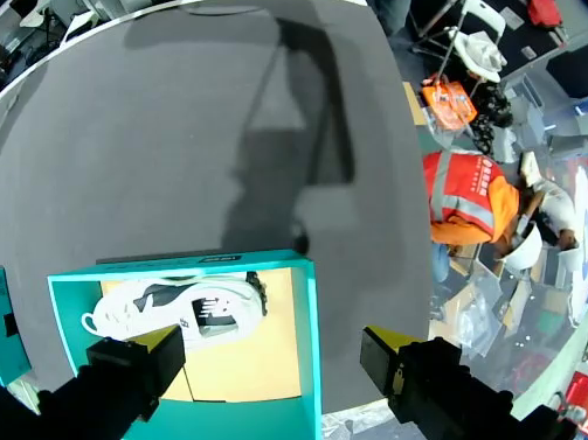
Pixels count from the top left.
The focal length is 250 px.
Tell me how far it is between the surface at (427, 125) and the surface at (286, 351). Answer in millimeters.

around 1513 mm

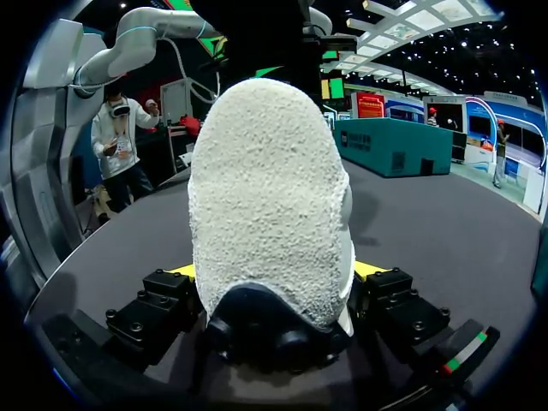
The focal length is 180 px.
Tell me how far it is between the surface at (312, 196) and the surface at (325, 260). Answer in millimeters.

around 21 mm

